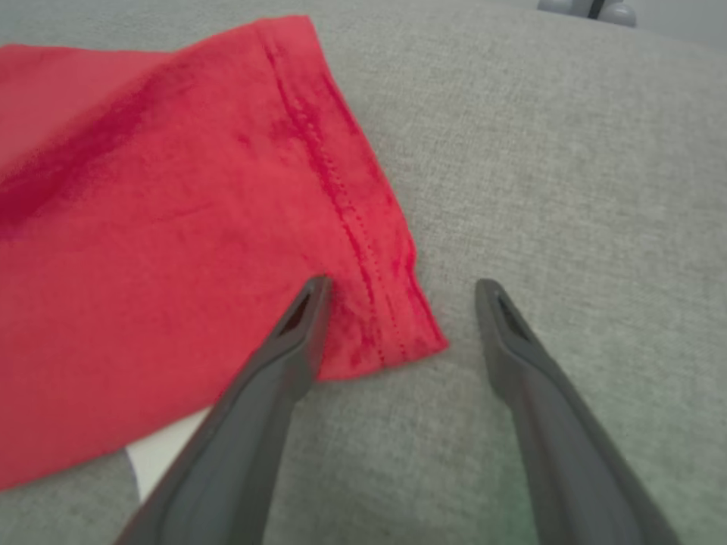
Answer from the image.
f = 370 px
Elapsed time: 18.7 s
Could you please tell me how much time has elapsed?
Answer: The elapsed time is 18.7 seconds.
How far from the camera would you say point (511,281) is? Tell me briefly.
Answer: Somewhere near 10.0 cm.
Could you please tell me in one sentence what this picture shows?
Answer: A gripper's two dark grey fingers are positioned around the corner of a red piece of fabric lying on a grey surface.
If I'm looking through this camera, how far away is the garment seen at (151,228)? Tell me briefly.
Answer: 11.6 cm, roughly.
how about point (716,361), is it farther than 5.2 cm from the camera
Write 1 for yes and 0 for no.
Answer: 1
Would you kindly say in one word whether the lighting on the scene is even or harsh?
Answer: Even
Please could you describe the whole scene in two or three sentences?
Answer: A red piece of fabric with a stitched hem lies across the left side of a speckled grey surface. Two dark grey gripper fingers reach in from the bottom, on either side of the fabric's corner. A small white patch shows beneath the fabric's lower edge, and part of a grey and black object is visible at the top edge of the picture.
